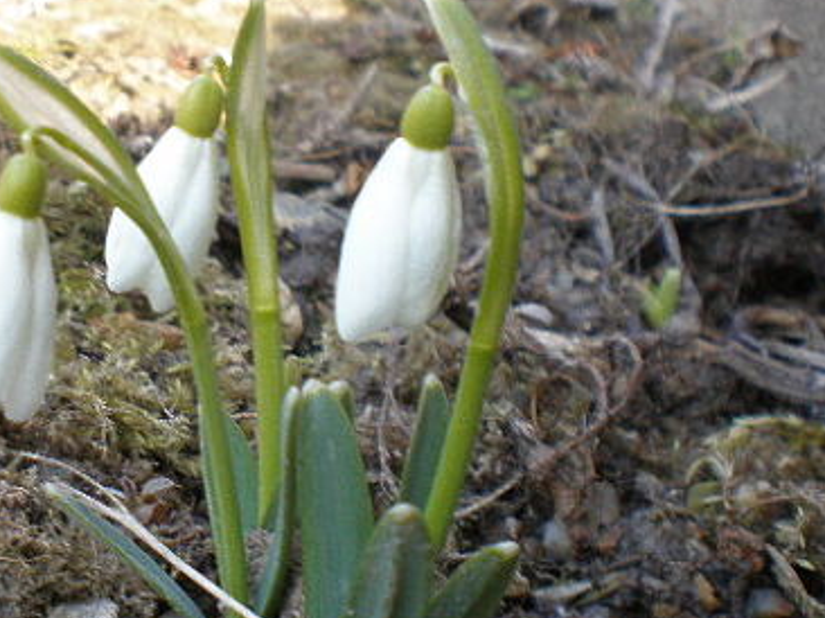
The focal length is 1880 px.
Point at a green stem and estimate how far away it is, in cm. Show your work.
Position in the image: (501, 240)
Edges: (438, 546), (465, 5)
Size in pixels = sqrt((465 - 438)**2 + (546 - 5)**2) = 542 px
Physical size ~ 5.2 cm
Depth = focal length * physical size / size in pixels = 1880 * 5.2 / 542 = 18.0 cm
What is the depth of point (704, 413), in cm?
29.4
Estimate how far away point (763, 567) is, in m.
0.25
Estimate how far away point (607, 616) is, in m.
0.24
